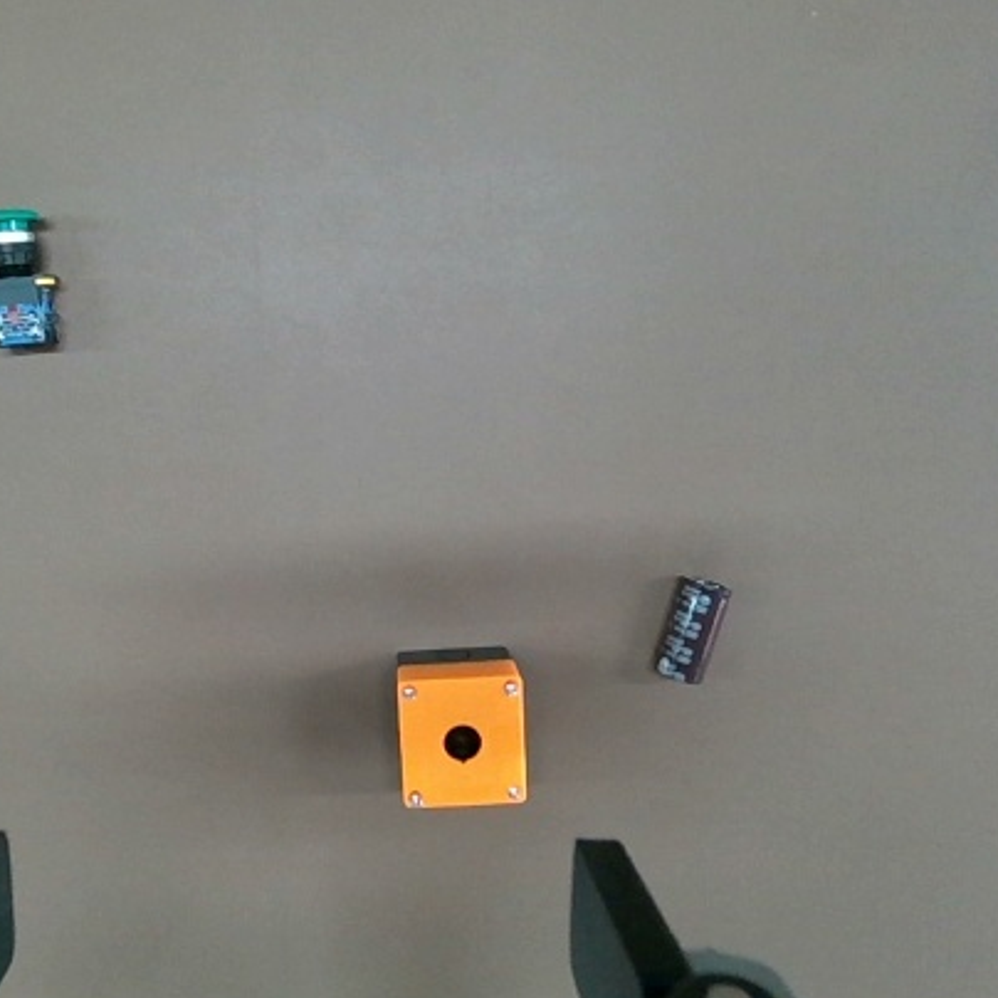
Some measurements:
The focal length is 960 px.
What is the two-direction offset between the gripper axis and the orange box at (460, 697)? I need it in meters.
0.070 m right and 0.091 m down
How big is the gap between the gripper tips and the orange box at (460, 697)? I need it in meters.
approximately 0.400 m
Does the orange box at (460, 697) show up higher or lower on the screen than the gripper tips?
higher
